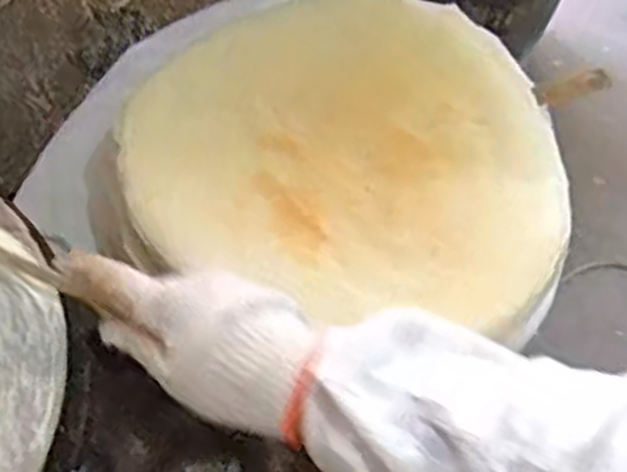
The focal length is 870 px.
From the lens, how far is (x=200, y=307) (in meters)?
0.471

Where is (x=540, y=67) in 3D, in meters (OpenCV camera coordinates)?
(0.405, -0.302, 1.595)

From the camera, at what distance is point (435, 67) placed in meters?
0.830

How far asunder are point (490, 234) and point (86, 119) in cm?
43.4

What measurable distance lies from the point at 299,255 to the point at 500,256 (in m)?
0.168

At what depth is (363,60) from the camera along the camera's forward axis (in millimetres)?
833

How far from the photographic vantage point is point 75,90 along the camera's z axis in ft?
3.457

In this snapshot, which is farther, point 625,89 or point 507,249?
point 625,89

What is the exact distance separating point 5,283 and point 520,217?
429mm

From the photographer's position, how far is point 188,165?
0.722m

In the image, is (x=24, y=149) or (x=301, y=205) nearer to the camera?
(x=301, y=205)

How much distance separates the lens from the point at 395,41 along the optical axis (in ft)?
2.774

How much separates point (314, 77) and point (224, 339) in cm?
41.5

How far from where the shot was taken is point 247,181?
0.733 m

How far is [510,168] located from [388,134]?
11.2cm

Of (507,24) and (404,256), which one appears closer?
(404,256)

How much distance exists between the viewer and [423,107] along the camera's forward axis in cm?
81.7

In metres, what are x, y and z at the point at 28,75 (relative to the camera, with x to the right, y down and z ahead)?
(-0.340, -0.192, 1.011)

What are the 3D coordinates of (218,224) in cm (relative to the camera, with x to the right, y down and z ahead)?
(-7.6, -0.9, 68.8)

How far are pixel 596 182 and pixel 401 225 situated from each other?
2.896 ft

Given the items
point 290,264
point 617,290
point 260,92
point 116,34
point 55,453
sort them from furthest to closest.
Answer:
1. point 617,290
2. point 116,34
3. point 260,92
4. point 290,264
5. point 55,453

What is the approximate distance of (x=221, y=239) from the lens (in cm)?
67.7

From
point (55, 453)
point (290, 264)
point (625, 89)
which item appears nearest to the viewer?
point (55, 453)
